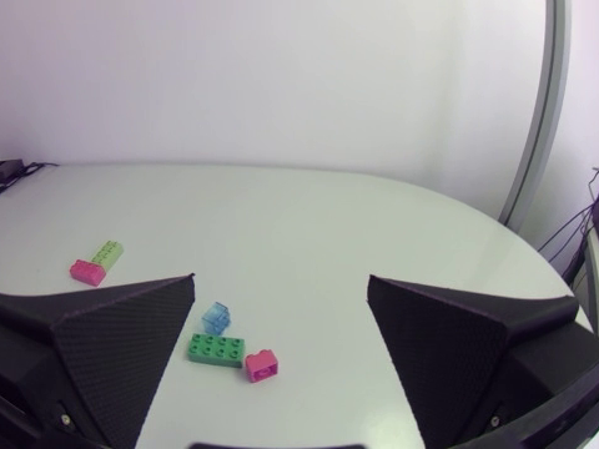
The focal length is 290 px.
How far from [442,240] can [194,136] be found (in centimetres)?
67.2

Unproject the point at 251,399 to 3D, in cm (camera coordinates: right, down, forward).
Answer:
(-4.9, 19.1, 26.4)

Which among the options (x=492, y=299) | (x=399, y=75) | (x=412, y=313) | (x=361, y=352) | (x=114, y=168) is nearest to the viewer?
(x=492, y=299)

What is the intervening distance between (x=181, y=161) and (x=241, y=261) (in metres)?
0.47

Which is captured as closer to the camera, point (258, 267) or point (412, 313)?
point (412, 313)

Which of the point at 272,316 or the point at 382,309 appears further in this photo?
the point at 272,316

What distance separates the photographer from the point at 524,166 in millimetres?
512

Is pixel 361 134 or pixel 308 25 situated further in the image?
pixel 361 134

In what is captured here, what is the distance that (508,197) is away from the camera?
0.58 m

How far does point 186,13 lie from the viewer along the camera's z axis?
0.52m

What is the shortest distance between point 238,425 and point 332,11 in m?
0.78

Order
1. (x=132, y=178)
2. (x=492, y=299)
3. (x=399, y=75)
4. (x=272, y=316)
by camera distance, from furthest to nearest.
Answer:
1. (x=132, y=178)
2. (x=399, y=75)
3. (x=272, y=316)
4. (x=492, y=299)

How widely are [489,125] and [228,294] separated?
0.82 m

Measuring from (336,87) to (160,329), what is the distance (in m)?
0.69

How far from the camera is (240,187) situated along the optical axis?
655mm

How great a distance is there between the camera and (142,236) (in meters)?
0.48

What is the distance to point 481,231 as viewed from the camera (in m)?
0.56

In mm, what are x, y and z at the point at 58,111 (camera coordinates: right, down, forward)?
(-815, -373, 643)

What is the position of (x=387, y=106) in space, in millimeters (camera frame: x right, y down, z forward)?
(231, -302, 668)

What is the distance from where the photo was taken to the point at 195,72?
0.62 meters

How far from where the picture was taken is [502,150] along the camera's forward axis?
70.9 cm

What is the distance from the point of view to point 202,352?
0.29m

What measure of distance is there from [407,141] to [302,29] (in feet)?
1.33
